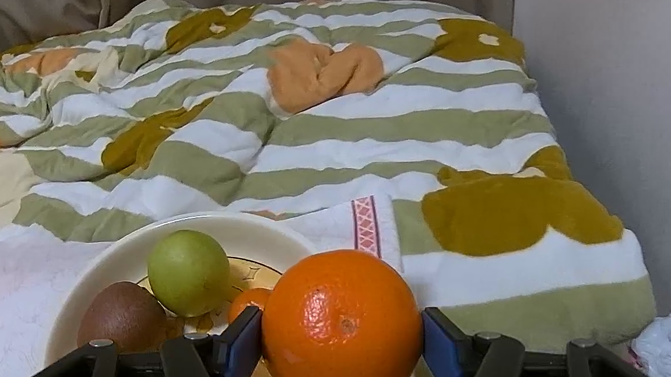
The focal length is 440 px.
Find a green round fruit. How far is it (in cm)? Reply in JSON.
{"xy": [188, 267], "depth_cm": 24.0}
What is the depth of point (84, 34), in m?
1.074
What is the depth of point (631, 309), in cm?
36.0
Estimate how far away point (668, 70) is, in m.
0.508
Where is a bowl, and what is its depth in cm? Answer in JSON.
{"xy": [260, 246], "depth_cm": 28.5}
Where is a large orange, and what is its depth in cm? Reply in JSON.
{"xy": [340, 320], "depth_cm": 11.8}
